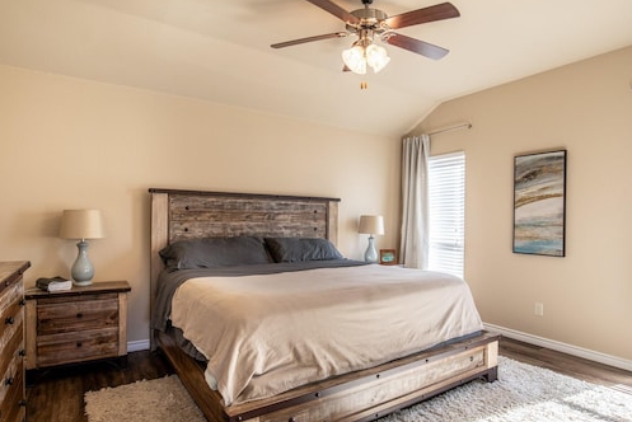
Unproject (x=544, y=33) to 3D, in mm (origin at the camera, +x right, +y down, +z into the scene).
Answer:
(1877, -1446, 3027)

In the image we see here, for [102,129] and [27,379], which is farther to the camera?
[102,129]

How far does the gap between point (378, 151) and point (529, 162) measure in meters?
2.02

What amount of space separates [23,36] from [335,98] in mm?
2806

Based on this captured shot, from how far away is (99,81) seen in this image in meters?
3.59

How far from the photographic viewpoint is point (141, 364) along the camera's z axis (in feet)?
10.8

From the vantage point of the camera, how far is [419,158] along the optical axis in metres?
5.01

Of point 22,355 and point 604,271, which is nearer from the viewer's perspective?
point 22,355

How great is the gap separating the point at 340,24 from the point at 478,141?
2.24 metres

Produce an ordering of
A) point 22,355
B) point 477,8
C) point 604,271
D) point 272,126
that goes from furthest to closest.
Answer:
point 272,126, point 604,271, point 477,8, point 22,355

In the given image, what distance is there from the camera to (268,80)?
3.97 metres

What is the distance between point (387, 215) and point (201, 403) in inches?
146

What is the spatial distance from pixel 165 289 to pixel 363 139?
125 inches

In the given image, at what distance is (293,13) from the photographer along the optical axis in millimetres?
2895

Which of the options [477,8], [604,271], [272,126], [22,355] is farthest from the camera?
[272,126]

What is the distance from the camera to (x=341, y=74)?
409 cm

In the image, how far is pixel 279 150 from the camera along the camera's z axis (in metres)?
4.50

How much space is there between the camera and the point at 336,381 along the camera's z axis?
2013 mm

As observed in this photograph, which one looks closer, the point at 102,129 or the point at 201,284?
the point at 201,284

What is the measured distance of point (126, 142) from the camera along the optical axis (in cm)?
368

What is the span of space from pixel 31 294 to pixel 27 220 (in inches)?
27.5

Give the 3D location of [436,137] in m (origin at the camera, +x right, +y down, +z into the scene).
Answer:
(1.59, -0.95, 4.89)

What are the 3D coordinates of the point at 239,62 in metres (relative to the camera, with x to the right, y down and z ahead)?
(-0.71, -1.40, 3.69)
